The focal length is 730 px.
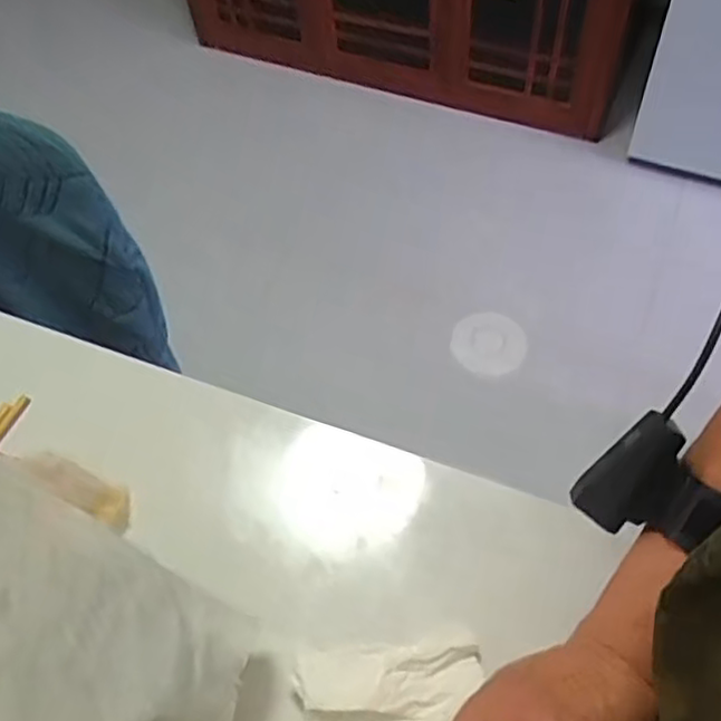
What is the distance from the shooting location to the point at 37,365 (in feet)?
2.109

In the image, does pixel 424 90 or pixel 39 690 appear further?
pixel 424 90

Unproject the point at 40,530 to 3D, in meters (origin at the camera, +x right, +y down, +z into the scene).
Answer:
(-0.212, 0.114, 0.499)

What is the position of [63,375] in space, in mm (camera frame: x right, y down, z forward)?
(-252, 13, 638)

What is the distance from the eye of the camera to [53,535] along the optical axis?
49.6 centimetres

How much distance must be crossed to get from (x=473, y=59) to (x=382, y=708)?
146.3cm

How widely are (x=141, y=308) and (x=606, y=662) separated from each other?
65.1cm

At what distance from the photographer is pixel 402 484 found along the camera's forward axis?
555mm

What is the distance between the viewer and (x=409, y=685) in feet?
1.540

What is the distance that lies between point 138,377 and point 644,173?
4.228ft

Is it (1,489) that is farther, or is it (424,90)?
(424,90)

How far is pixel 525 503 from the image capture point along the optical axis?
0.539m

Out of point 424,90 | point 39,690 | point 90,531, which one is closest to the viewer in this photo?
point 39,690

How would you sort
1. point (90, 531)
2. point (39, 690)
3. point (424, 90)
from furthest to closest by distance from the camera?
point (424, 90) → point (90, 531) → point (39, 690)

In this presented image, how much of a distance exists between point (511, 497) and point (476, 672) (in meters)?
0.130

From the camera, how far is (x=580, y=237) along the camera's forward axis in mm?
1764

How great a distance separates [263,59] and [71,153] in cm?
121.2

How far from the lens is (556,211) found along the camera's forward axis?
170.9 centimetres

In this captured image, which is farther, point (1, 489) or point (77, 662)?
point (1, 489)

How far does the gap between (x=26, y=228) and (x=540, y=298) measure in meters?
1.438

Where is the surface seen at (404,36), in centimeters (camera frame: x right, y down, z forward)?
(10.3, -72.0, 162.1)

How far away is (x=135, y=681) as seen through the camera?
1.451 ft

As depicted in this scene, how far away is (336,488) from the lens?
0.567 meters
